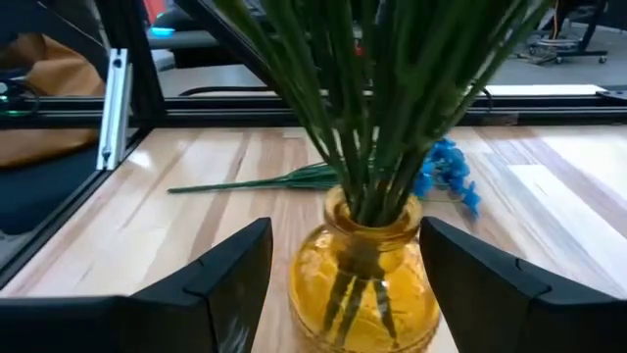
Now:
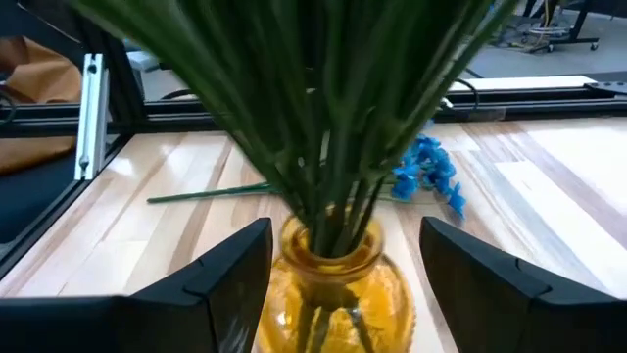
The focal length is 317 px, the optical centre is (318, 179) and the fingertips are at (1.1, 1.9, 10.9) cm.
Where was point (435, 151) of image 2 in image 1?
[450, 151]
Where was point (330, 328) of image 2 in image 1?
[362, 301]
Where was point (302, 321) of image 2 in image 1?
[335, 291]
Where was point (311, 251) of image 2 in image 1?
[353, 219]
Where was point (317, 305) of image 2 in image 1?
[354, 273]
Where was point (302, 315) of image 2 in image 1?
[336, 285]
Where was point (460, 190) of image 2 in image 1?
[475, 189]
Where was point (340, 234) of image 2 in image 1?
[383, 205]
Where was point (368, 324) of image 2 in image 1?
[391, 305]
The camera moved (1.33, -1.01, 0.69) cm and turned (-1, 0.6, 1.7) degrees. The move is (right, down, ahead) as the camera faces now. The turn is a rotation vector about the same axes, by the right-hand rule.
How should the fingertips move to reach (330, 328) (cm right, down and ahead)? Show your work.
In image 1: (362, 301)
Lens distortion: small
Without the rotation = (362, 301) rotated by (1, -0.6, -1.7) degrees = (362, 293)
Disparity in y = 293 - 328 = -35 px
Pixels from centre = 293 - 179 = 114 px
Depth = (focal length · move down - pixels from centre · move ahead) / disparity = (317 · (-1.01) - 114 · 0.69) / (-35) = (-320.17 - 78.66) / (-35) = -398.83 / (-35) = 11.4 cm
Right of the camera = (x - centre x) · depth / focal length = (330 - 318) · 11.4 / 317 = 0.4 cm
Down from the camera = (y - centre y) · depth / focal length = (328 - 179) · 11.4 / 317 = 5.4 cm
Offset = (right, down, depth) - fingertips = (0.4, 5.4, 11.4) - (1.1, 1.9, 10.9) = (-0.7, 3.5, 0.5) cm
Between the fingers? no
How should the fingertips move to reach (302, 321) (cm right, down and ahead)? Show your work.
In image 1: (335, 291)
Lens distortion: small
Without the rotation = (335, 291) rotated by (1, -0.6, -1.7) degrees = (335, 284)
Disparity in y = 284 - 321 = -37 px
Pixels from centre = 284 - 179 = 105 px
Depth = (focal length · move down - pixels from centre · move ahead) / disparity = (317 · (-1.01) - 105 · 0.69) / (-37) = (-320.17 - 72.45) / (-37) = -392.62 / (-37) = 10.6 cm
Right of the camera = (x - centre x) · depth / focal length = (302 - 318) · 10.6 / 317 = -0.5 cm
Down from the camera = (y - centre y) · depth / focal length = (321 - 179) · 10.6 / 317 = 4.7 cm
Offset = (right, down, depth) - fingertips = (-0.5, 4.7, 10.6) - (1.1, 1.9, 10.9) = (-1.6, 2.8, -0.3) cm
Between the fingers? no
